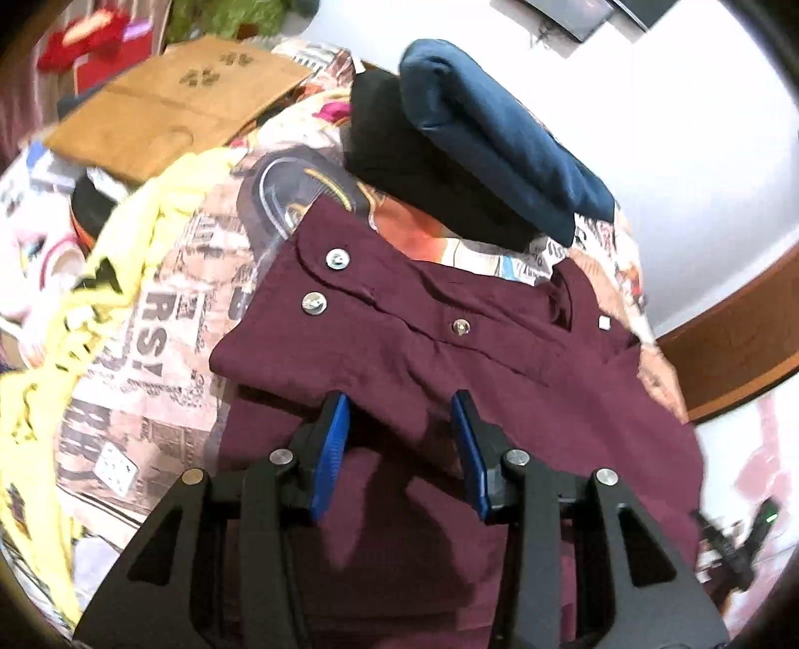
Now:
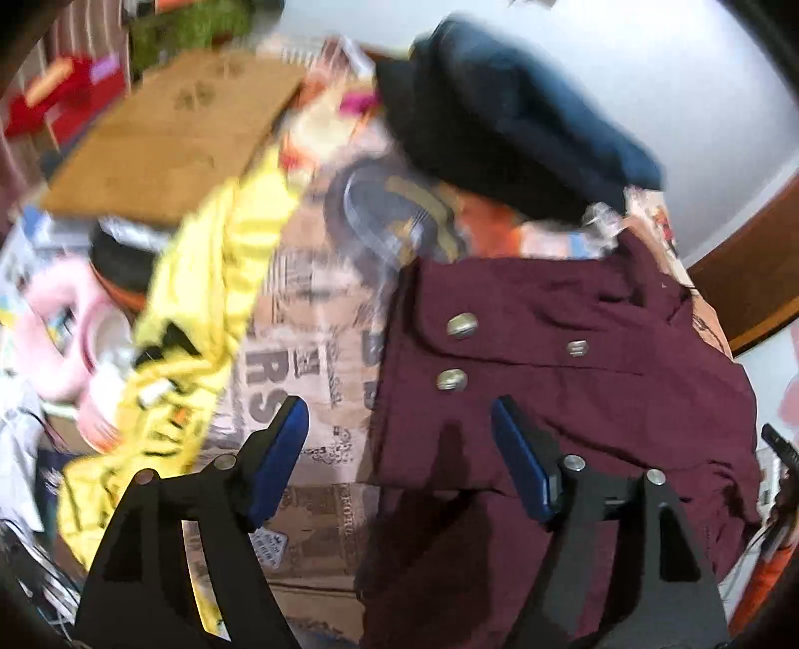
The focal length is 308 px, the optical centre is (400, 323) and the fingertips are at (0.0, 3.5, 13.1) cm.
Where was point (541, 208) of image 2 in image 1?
[475, 226]
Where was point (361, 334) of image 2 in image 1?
[234, 290]
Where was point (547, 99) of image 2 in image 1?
[471, 100]
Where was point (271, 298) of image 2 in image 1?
[179, 249]
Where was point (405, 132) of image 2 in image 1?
[355, 137]
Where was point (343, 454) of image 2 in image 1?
[194, 398]
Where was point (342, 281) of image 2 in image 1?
[235, 243]
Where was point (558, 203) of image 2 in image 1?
[492, 224]
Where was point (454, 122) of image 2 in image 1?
[396, 127]
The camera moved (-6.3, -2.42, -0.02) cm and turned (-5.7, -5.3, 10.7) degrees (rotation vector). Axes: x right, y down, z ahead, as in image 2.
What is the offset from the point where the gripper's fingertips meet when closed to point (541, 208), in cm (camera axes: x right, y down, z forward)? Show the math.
Match in image 1: (475, 226)
Lens distortion: too large to triangulate
Estimated depth ≈ 26.8 cm
Right of the camera ≈ 14.0 cm
Down from the camera ≈ -11.4 cm
Offset = (right, down, depth) - fingertips = (14.0, -11.4, 26.8) - (0.0, 3.5, 13.1) = (14.0, -14.9, 13.7) cm
Between the fingers? no
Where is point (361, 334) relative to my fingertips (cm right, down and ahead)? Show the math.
Match in image 1: (234, 290)
Lens distortion: too large to triangulate
Estimated depth ≈ 16.7 cm
Right of the camera = (x - centre x) * depth / focal length = (361 - 400) * 16.7 / 308 = -2.1 cm
Down from the camera = (y - centre y) * depth / focal length = (334 - 323) * 16.7 / 308 = 0.6 cm
Offset = (right, down, depth) - fingertips = (-2.1, 0.6, 16.7) - (0.0, 3.5, 13.1) = (-2.1, -2.9, 3.6) cm
Between the fingers? no
